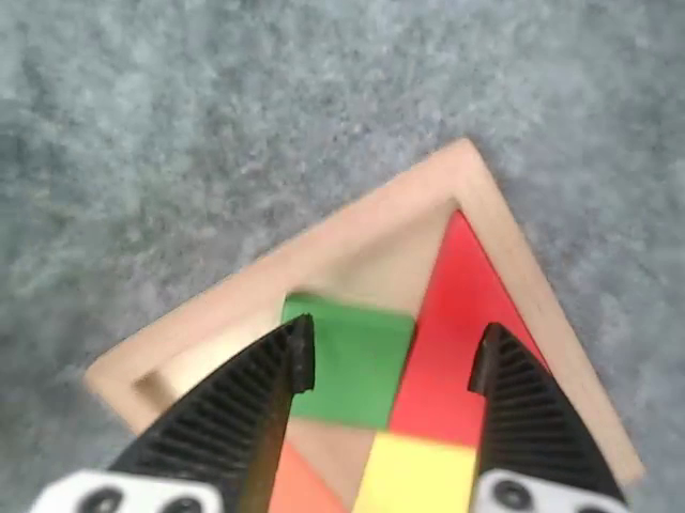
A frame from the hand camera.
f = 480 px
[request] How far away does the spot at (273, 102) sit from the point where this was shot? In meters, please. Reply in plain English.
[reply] It's about 0.118 m away.
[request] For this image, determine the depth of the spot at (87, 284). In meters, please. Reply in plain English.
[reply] I'd say 0.135 m.
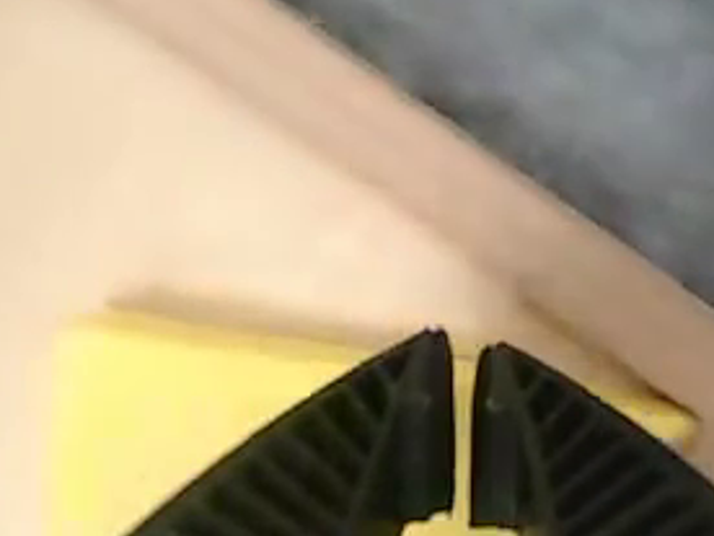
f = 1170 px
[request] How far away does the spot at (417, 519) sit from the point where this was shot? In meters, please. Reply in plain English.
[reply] It's about 0.115 m away.
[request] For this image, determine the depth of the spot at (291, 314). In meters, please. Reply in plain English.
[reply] I'd say 0.141 m.
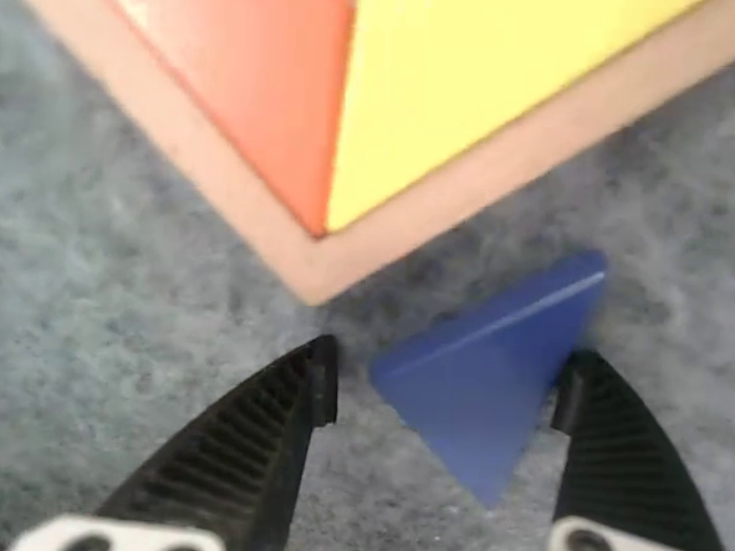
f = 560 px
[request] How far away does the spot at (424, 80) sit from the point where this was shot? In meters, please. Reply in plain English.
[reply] It's about 0.078 m away.
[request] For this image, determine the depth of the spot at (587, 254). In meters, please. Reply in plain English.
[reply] I'd say 0.101 m.
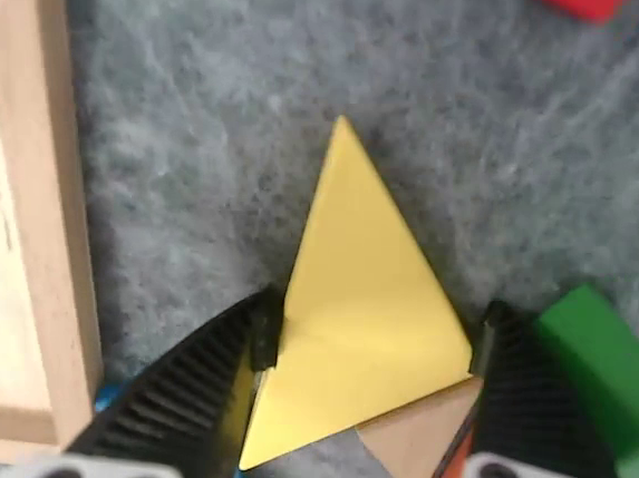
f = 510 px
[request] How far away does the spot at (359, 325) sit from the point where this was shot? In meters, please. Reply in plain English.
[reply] It's about 0.111 m away.
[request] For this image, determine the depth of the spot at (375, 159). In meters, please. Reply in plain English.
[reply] I'd say 0.098 m.
